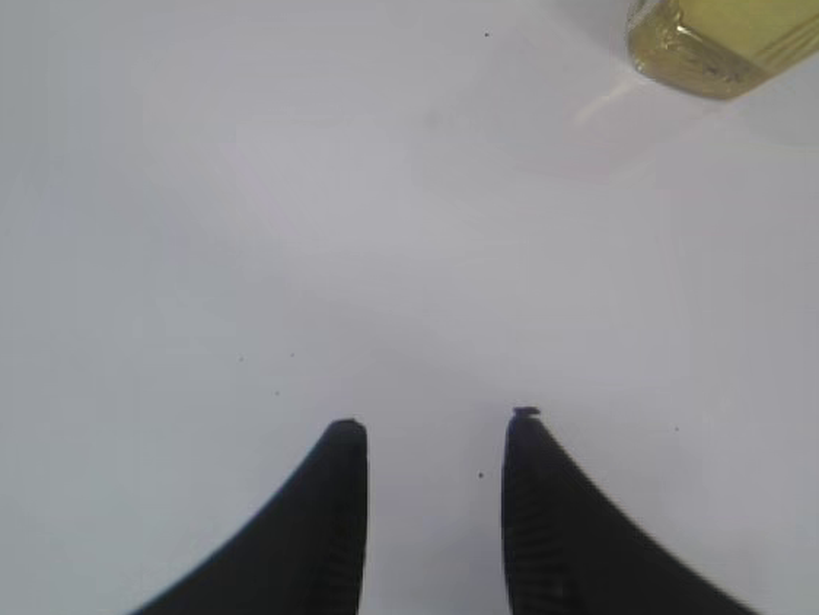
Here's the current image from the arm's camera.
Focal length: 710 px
What's the fingertip-to-target distance if the target is the bottle?
Answer: 8.2 in
